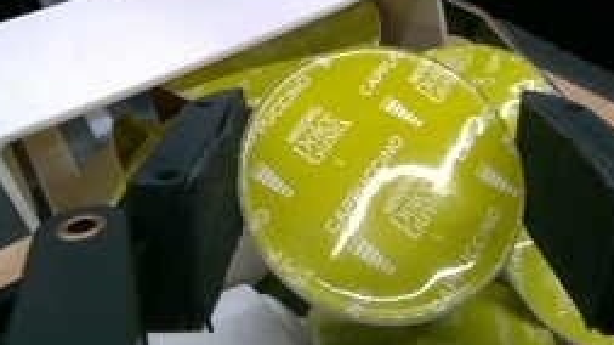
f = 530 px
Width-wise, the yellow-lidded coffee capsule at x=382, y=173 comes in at 45 mm.
